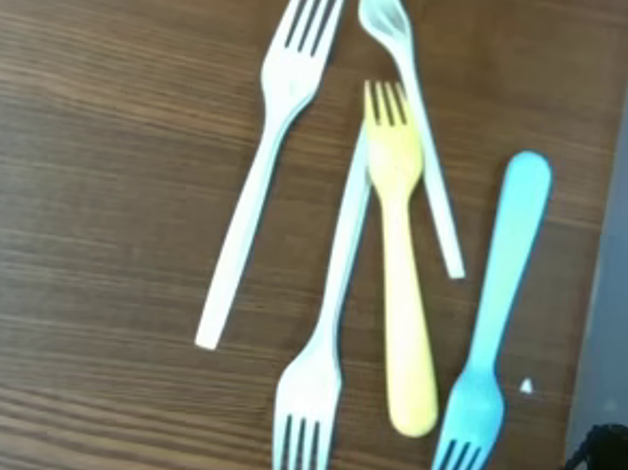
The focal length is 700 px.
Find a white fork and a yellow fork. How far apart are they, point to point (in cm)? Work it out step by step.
White fork: pixel (294, 59), depth ≈ 32.0 cm
Yellow fork: pixel (391, 132), depth ≈ 31.8 cm
Offset across the image ≈ 5.5 cm
Depth offset = 32.0 − 31.8 = 0.2 cm
Total distance = √(offset across the image² + depth offset²) = √(5.5² + 0.2²) = 5.5 cm
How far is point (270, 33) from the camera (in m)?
0.32
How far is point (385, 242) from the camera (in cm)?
31.4
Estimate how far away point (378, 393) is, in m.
0.30
